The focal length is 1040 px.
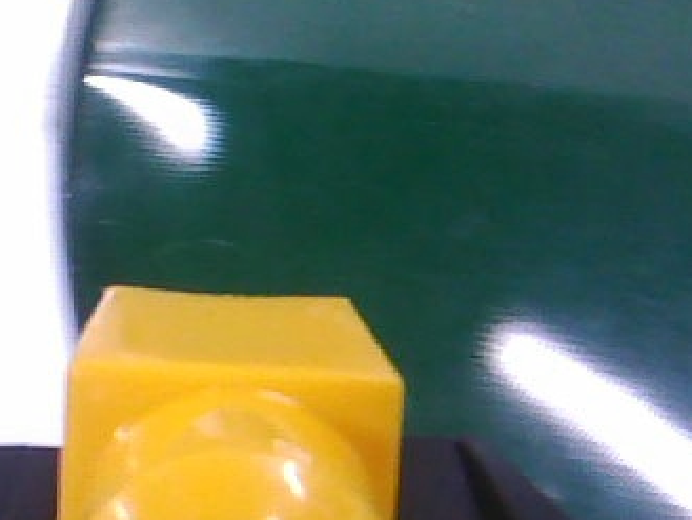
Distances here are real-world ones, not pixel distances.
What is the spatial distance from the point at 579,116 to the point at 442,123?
0.072 m

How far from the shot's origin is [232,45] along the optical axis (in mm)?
609

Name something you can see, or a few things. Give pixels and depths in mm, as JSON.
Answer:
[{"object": "yellow block", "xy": [236, 380], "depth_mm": 96}]

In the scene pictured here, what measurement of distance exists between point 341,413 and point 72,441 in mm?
25

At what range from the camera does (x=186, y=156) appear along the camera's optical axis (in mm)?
551

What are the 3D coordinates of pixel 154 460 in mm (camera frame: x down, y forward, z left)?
(17, 86, 16)

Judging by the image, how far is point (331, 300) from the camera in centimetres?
13.4

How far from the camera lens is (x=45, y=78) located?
0.537 meters

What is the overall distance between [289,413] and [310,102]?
49.7 cm

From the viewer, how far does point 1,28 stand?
0.559m

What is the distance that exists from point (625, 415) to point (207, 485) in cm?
40.2

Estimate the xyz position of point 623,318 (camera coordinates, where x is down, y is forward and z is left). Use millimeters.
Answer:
(27, 495, -124)

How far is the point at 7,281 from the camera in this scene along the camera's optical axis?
0.451 metres

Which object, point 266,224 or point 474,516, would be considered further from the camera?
point 266,224

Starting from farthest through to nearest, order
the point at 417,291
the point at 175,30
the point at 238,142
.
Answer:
the point at 175,30, the point at 238,142, the point at 417,291

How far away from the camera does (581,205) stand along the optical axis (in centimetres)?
53.7

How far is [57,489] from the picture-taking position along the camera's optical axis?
0.094 meters

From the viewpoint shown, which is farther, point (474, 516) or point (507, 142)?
point (507, 142)
